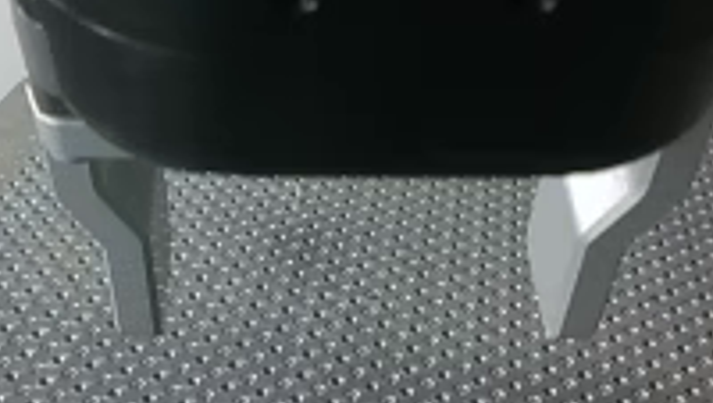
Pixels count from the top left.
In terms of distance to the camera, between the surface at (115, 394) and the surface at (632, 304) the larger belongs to the surface at (632, 304).
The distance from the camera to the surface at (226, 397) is 23.4 inches.
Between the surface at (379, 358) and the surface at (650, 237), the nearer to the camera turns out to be the surface at (379, 358).
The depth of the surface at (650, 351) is 26.3 inches.
